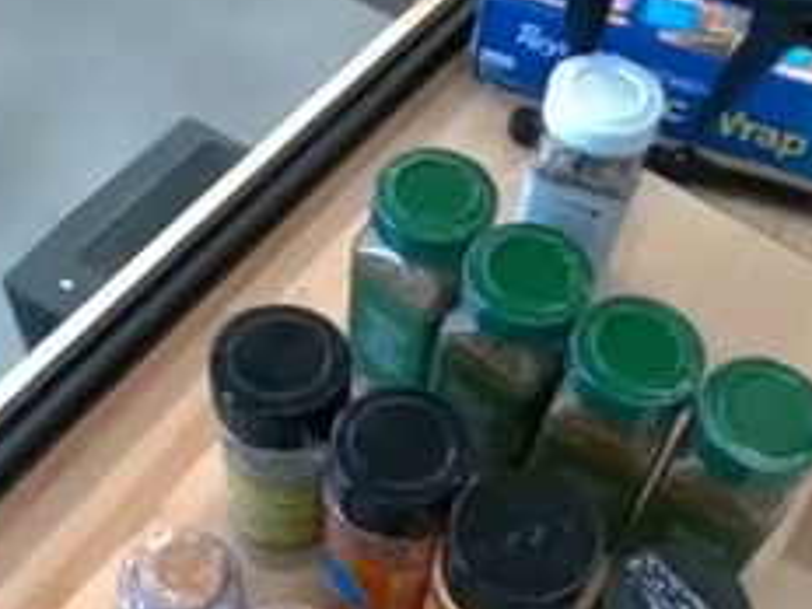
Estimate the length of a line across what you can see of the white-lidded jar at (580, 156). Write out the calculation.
Physical size ≈ 4.1 cm
Opposite edges: (540, 142), (638, 178)
Size in the image = sqrt((638 - 540)^2 + (178 - 142)^2) = 104 px
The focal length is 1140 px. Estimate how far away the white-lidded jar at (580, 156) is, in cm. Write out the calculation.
Distance = focal length * physical size / size in the image = 1140 * 4.1 / 104 = 44.9 cm
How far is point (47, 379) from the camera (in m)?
0.50
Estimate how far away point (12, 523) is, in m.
0.48
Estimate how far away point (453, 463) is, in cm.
33.9
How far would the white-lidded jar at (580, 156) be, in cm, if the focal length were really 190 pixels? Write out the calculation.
Distance = focal length * physical size / size in the image = 190 * 4.1 / 104 = 7.5 cm
